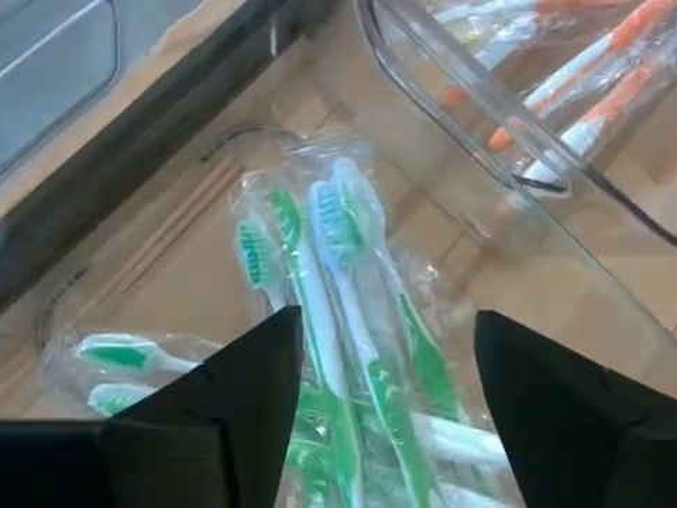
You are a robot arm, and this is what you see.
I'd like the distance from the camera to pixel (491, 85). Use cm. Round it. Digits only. 21
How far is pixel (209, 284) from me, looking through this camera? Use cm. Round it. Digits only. 19
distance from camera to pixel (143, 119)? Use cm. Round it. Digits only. 19
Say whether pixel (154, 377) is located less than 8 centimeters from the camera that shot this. Nope
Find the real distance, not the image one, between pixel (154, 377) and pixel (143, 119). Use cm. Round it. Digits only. 10
